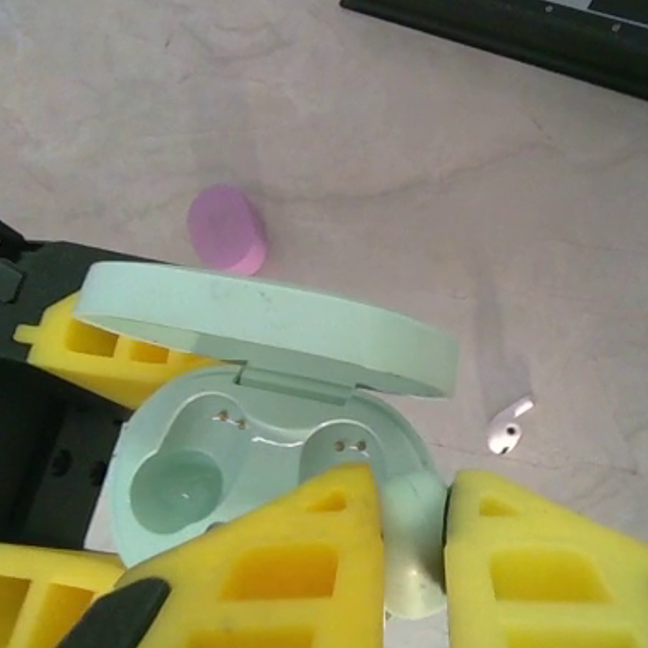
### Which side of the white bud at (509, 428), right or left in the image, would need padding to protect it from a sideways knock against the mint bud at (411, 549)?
left

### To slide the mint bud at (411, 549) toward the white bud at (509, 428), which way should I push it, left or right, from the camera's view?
right

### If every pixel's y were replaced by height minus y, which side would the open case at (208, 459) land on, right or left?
left

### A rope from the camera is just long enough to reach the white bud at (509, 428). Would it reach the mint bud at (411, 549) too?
yes

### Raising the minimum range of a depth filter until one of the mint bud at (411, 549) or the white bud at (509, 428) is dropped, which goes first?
the mint bud

